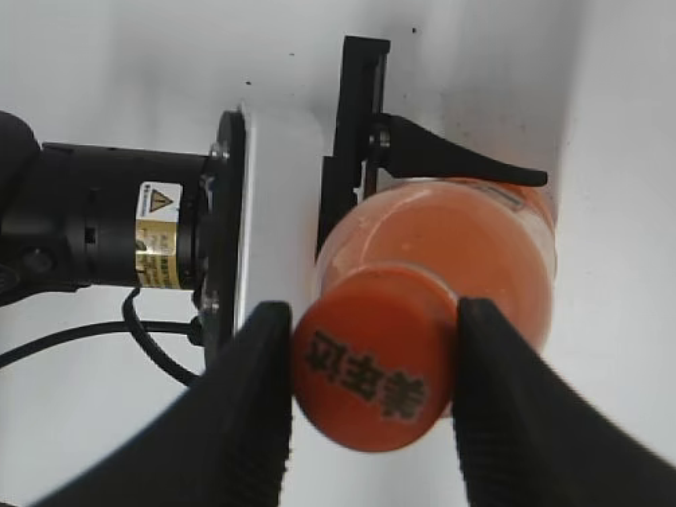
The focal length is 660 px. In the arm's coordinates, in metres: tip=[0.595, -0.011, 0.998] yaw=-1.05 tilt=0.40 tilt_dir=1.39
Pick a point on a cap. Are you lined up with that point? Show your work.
Cap: at (374, 374)
Spot straight below the gripper: (377, 349)
Error right in the image ≈ 0.004 m
Error up in the image ≈ 0.001 m
Image right, in the arm's axes = (cos(yaw), sin(yaw)) = (cos(-1.05), sin(-1.05)) = (0.498, -0.867)
Image up, in the arm's axes = (-sin(yaw), cos(yaw)) = (0.867, 0.498)
Move = error right * image right + error up * image up = 0.004 * (0.498, -0.867) + 0.001 * (0.867, 0.498) = (0.003, -0.003) m
New position = tip + move = (0.595, -0.011) + (0.003, -0.003) = (0.598, -0.014) m
Length of the move = sqrt(0.003^2 + (-0.003)^2) = 0.004 m
Lined up (within 0.02 m)? 0.004 < 0.02, so yes
